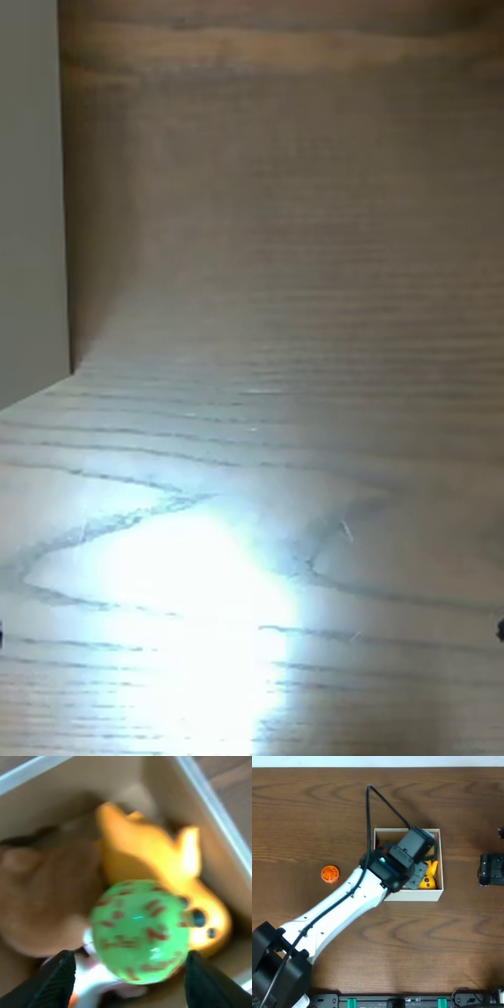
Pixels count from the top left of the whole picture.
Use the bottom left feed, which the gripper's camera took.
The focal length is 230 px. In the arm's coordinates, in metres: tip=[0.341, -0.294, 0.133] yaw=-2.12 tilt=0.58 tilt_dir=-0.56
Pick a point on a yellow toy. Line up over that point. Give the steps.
Yellow toy: pixel (180, 875)
Where the gripper would land: (123, 952)
Offset right in the picture ≈ 0.043 m
Offset up in the picture ≈ 0.049 m
Picture right, in the arm's axes = (cos(yaw), sin(yaw)) = (cos(-2.12), sin(-2.12)) = (-0.522, -0.853)
Picture up, in the arm's axes = (-sin(yaw), cos(yaw)) = (0.853, -0.522)
Move = offset right · picture right + offset up · picture up = 0.043 · (-0.522, -0.853) + 0.049 · (0.853, -0.522) = (0.019, -0.062) m
Target = tip + move = (0.341, -0.294) + (0.019, -0.062) = (0.360, -0.356) m
Distance to move = √(0.019² + (-0.062)²) = 0.065 m
Lined up already (within 0.02 m)? 0.065 ≥ 0.02, so no
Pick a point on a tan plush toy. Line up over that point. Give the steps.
Tan plush toy: pixel (33, 899)
Where the gripper would land: (123, 952)
Offset right in the picture ≈ -0.062 m
Offset up in the picture ≈ 0.029 m
Picture right, in the arm's axes = (cos(yaw), sin(yaw)) = (cos(-2.12), sin(-2.12)) = (-0.522, -0.853)
Picture up, in the arm's axes = (-sin(yaw), cos(yaw)) = (0.853, -0.522)
Move = offset right · picture right + offset up · picture up = -0.062 · (-0.522, -0.853) + 0.029 · (0.853, -0.522) = (0.057, 0.038) m
Target = tip + move = (0.341, -0.294) + (0.057, 0.038) = (0.398, -0.256) m
Distance to move = √(0.057² + 0.038²) = 0.069 m
Lined up already (within 0.02 m)? 0.069 ≥ 0.02, so no
